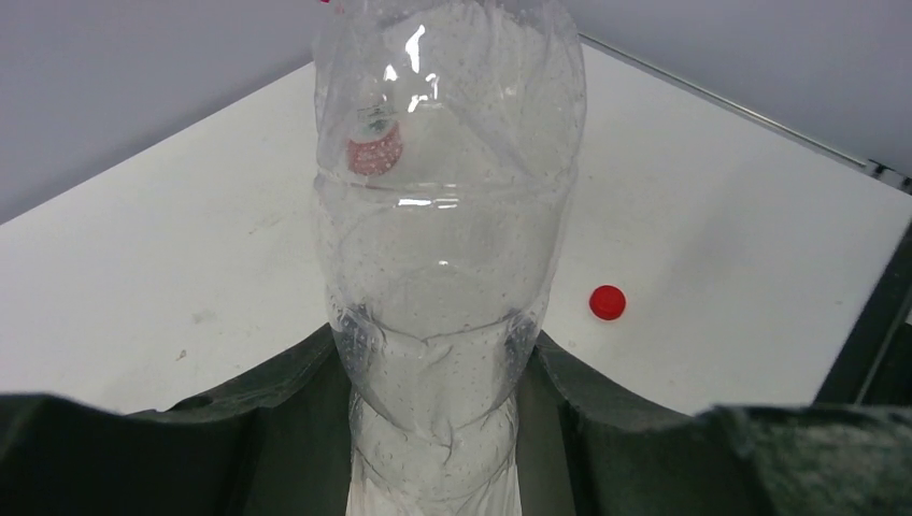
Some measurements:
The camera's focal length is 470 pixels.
Q: What's the minimum gripper opening that fits around the red cap @ (x=606, y=301)?
A: 3.2cm
Q: how far away is the red cap @ (x=606, y=301) from the camera in this shot
A: 42.9cm
